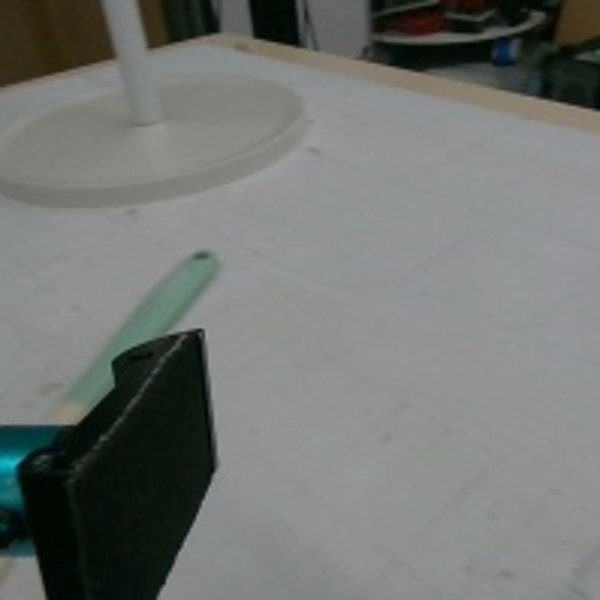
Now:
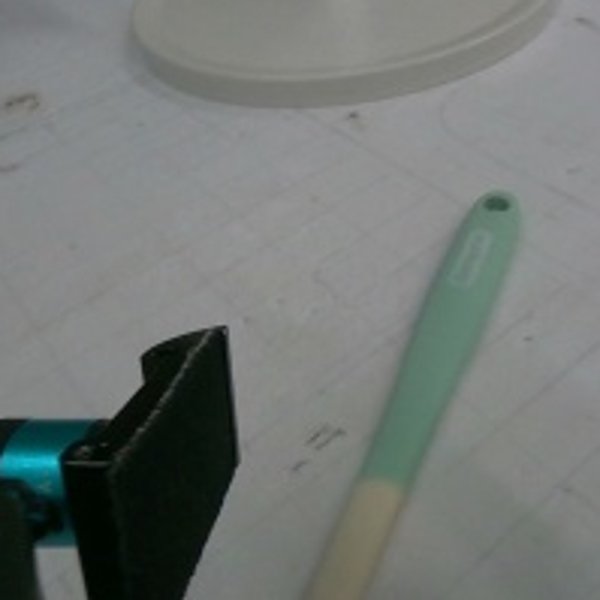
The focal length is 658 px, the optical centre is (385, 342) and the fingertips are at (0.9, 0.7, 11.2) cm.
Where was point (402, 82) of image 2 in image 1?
[170, 189]
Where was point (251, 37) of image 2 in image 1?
[69, 161]
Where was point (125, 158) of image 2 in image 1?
out of view
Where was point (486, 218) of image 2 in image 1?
[190, 264]
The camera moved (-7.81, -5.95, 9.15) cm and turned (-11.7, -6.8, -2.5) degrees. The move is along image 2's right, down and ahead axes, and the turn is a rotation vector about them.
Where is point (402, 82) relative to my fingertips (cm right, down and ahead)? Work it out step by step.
Same point in image 1: (170, 189)
Lens distortion: small
Corrected for the turn = (170, 189) rotated by (11.7, 6.8, 2.5) degrees = (252, 37)
Shift in x = 252 - 402 = -150 px
Pixels from centre = 252 - 385 = -133 px
Depth = (focal length * move right - pixels from centre * move ahead) / shift = (658 * (-7.81) - (-133) * 9.15) / (-150) = (-5138.98 - (-1216.95)) / (-150) = -3922.03 / (-150) = 26.1 cm
Right of the camera = (x - centre x) * depth / focal length = (402 - 385) * 26.1 / 658 = 0.7 cm
Down from the camera = (y - centre y) * depth / focal length = (82 - 342) * 26.1 / 658 = -10.3 cm
From the fingertips = (right, down, depth) - fingertips = (0.7, -10.3, 26.1) - (0.9, 0.7, 11.2) = (-0.2, -11.0, 14.9) cm
Would the fingertips close on that exact spot? no
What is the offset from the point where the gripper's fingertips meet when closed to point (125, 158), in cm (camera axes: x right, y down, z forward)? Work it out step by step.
Same point in image 1: out of view, so can't triangulate
Depth ≈ 24.8 cm
Right of the camera = (x - centre x) * depth / focal length = (125 - 385) * 24.8 / 658 = -9.8 cm
Down from the camera = (y - centre y) * depth / focal length = (158 - 342) * 24.8 / 658 = -6.9 cm
From the fingertips = (right, down, depth) - fingertips = (-9.8, -6.9, 24.8) - (0.9, 0.7, 11.2) = (-10.7, -7.6, 13.6) cm
Would the fingertips close on that exact spot? no
